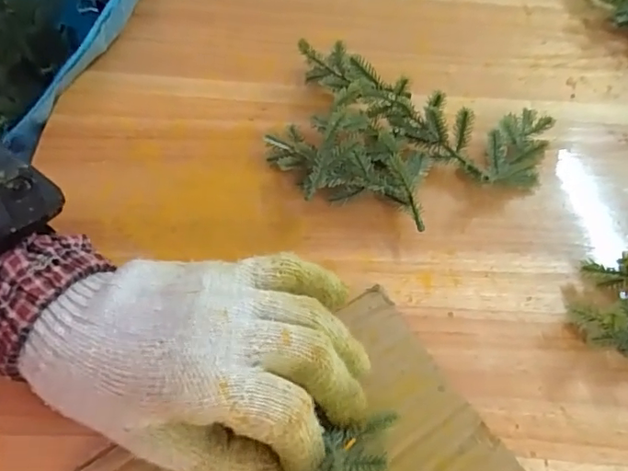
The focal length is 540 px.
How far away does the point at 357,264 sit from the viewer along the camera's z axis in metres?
0.32

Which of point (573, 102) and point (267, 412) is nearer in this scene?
point (267, 412)

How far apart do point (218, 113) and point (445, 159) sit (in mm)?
161

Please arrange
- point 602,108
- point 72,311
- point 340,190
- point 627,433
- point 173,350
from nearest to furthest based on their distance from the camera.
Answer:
point 173,350, point 72,311, point 627,433, point 340,190, point 602,108

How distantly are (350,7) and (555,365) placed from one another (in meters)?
0.33

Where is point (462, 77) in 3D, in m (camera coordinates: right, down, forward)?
(0.116, -0.124, 0.415)

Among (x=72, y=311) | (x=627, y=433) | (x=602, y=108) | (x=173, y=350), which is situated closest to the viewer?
(x=173, y=350)

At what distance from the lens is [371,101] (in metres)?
0.35

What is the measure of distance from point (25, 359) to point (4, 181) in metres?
0.07

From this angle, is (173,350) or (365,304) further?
(365,304)

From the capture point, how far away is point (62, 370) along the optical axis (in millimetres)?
220

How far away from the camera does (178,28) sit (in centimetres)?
43.4

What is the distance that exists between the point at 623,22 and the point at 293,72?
28.1 centimetres

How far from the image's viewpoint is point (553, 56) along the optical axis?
0.43 m

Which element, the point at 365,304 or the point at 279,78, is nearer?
the point at 365,304

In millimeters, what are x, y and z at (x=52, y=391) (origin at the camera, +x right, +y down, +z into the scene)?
(-108, 65, 227)

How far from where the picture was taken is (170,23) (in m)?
0.44

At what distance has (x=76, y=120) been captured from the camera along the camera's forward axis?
0.37 metres

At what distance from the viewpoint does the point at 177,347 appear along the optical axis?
20.8 centimetres

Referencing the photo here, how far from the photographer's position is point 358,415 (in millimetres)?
244

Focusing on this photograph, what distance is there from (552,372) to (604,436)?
0.126 feet

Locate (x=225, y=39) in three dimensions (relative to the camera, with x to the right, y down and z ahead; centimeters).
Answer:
(-6.9, -15.4, 42.6)

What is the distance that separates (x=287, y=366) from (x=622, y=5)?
41.0 centimetres
